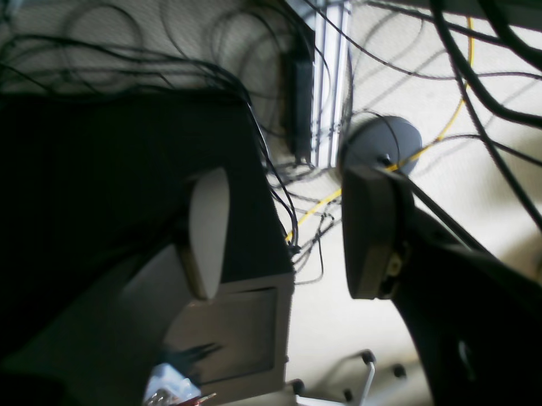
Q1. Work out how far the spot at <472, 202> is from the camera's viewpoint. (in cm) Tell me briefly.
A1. The camera sees the spot at <472, 202> at a depth of 95.7 cm.

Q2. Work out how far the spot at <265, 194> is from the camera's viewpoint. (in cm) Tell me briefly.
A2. The camera sees the spot at <265, 194> at a depth of 32.7 cm.

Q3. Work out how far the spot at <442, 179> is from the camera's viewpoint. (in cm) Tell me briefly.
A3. The camera sees the spot at <442, 179> at a depth of 89.1 cm.

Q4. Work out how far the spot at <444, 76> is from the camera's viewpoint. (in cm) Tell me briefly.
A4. The camera sees the spot at <444, 76> at a depth of 68.2 cm.

